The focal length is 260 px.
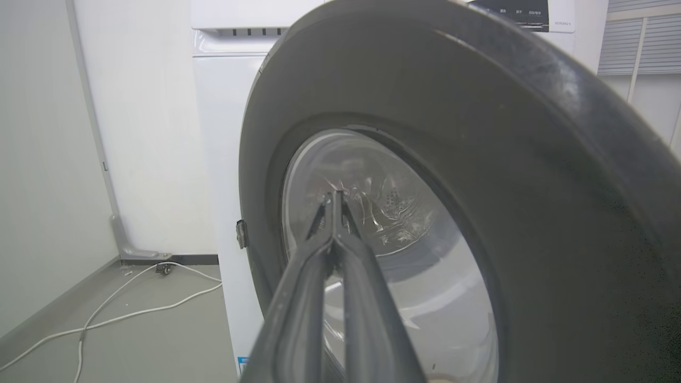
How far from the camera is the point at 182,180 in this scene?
1.011 metres

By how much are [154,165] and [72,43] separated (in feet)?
1.560

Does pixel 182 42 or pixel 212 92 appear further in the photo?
pixel 182 42

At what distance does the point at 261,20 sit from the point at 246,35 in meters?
0.031

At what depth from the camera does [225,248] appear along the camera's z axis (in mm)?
471

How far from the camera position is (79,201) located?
892 mm

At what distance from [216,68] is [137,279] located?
42.05 inches

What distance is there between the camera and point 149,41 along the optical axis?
85.5 centimetres

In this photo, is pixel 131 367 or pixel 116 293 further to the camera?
pixel 116 293

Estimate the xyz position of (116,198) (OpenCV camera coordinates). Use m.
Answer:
(-0.897, 0.053, 1.028)

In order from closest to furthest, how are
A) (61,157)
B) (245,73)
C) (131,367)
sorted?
(245,73)
(131,367)
(61,157)

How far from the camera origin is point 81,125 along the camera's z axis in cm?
88.6

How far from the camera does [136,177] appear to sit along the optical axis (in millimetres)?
1003

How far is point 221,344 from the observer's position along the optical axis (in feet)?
2.456

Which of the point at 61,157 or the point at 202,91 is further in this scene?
the point at 61,157

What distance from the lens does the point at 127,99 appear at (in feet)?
2.993

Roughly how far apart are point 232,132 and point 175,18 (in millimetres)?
725

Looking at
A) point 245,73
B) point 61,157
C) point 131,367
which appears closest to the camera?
point 245,73

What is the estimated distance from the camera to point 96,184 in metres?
0.958

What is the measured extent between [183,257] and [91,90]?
2.395ft

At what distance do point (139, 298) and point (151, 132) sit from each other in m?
0.616

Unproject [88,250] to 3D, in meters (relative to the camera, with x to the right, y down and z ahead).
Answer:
(-0.931, 0.241, 0.933)

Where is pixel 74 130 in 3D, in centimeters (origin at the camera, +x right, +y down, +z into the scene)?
(-91.2, -19.1, 86.0)
